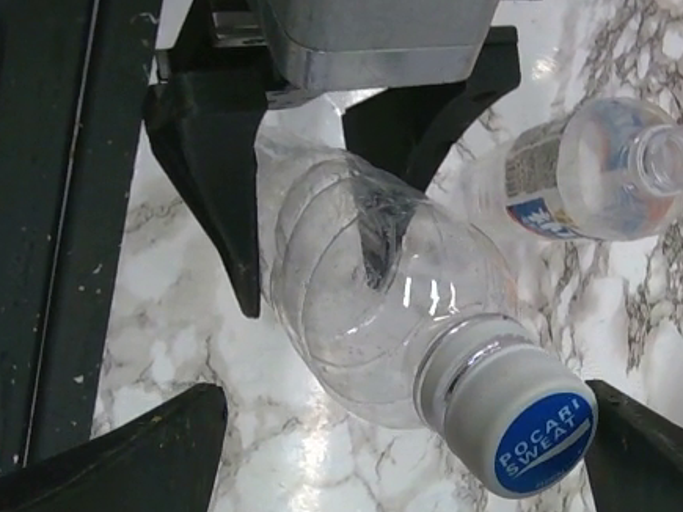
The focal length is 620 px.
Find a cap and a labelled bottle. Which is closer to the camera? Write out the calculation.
Cap: pixel (518, 420), depth ~ 11.6 cm
Labelled bottle: pixel (393, 296), depth ~ 14.8 cm
Depths: 11.6 < 14.8
Closer: cap
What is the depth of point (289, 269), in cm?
18.3
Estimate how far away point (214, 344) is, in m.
0.401
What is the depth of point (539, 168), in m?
0.317
